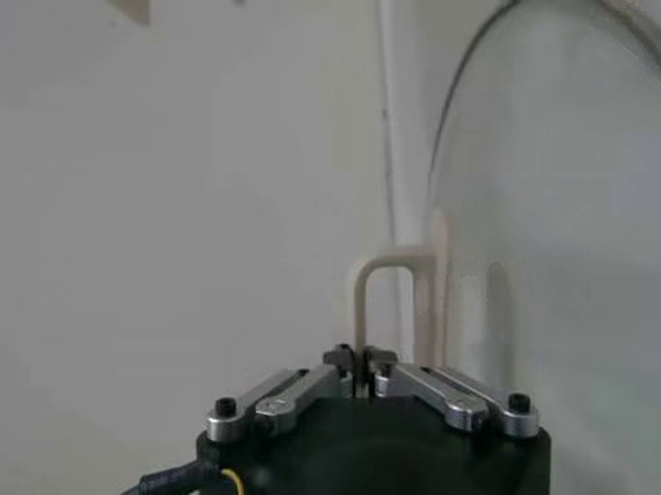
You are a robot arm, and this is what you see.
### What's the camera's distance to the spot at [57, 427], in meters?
Around 0.597 meters.

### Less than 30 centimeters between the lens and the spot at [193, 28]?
Nope.

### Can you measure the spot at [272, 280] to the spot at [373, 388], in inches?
Around 14.7 inches.

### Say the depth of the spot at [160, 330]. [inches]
Around 22.8 inches.

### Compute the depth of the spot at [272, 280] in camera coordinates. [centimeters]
Around 57.2 centimeters.

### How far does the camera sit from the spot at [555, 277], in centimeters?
Around 18.2 centimeters.

